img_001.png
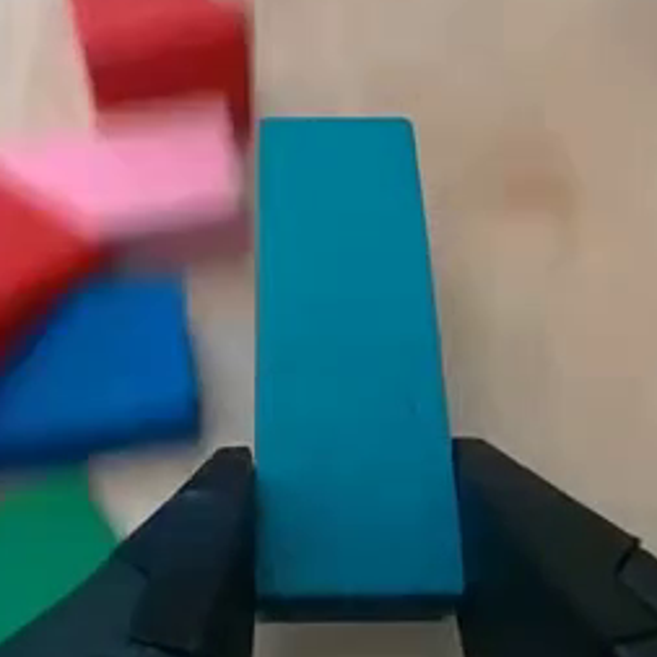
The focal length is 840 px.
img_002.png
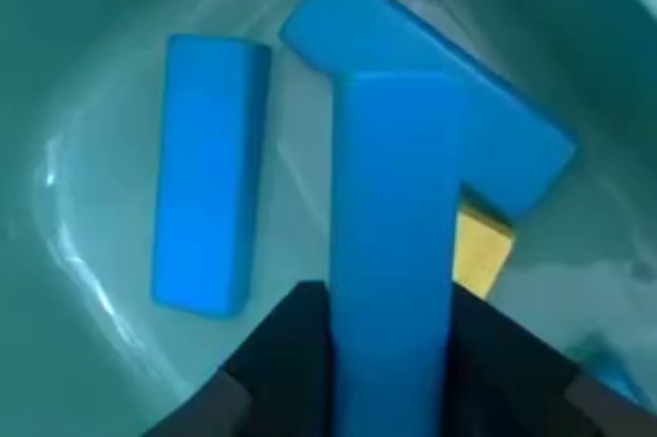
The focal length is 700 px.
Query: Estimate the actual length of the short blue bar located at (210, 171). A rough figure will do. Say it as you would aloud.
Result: Eight centimetres.
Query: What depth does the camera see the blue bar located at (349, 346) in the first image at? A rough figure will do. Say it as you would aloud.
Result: Eleven centimetres.
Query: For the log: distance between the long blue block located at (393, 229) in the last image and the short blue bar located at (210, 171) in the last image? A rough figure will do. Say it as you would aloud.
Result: Eleven centimetres.
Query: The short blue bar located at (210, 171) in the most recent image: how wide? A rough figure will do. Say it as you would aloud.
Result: Three centimetres.
